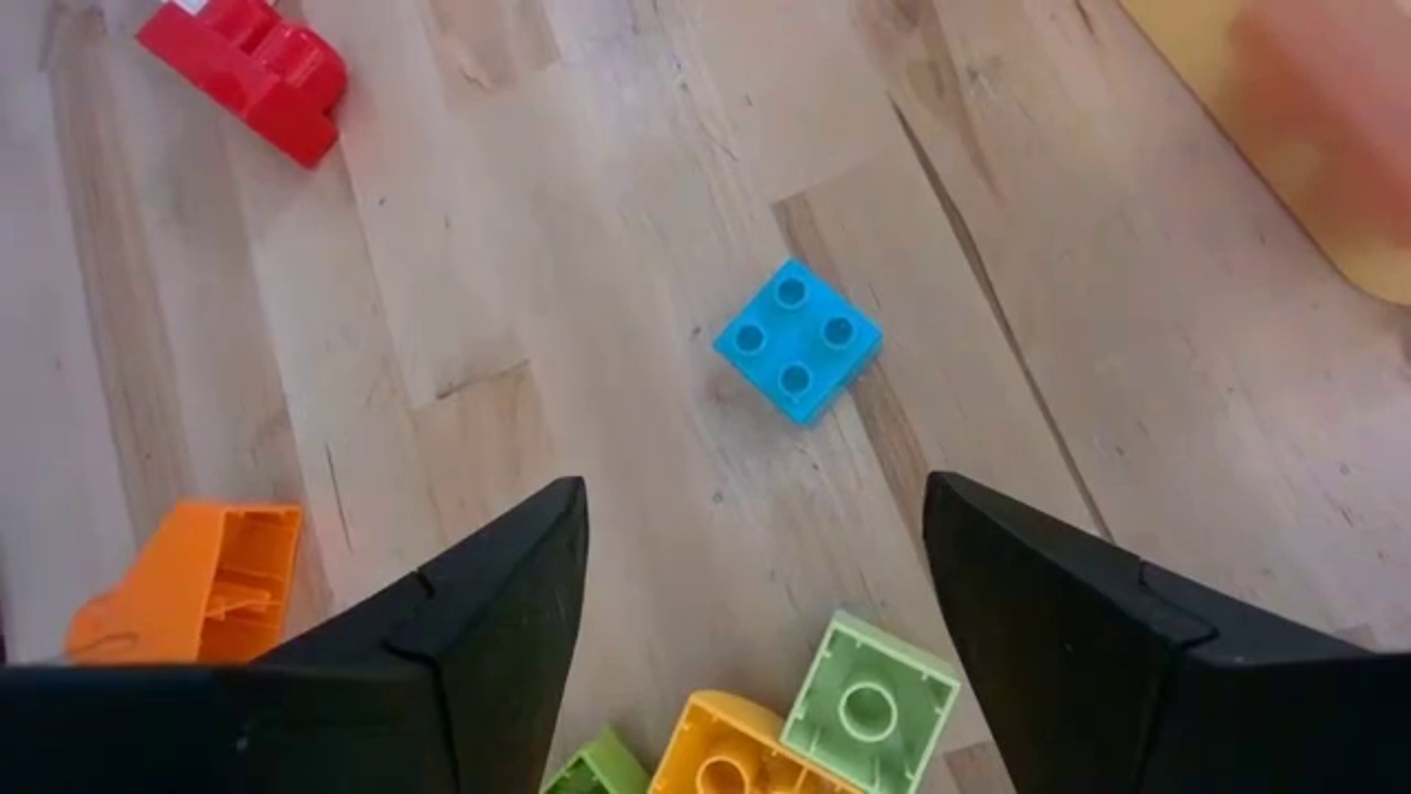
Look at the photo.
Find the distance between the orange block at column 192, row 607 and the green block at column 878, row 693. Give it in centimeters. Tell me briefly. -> ~19.5 cm
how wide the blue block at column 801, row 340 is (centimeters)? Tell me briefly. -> 3.2 cm, roughly.
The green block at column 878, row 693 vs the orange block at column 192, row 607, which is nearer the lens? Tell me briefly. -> That would be the green block.
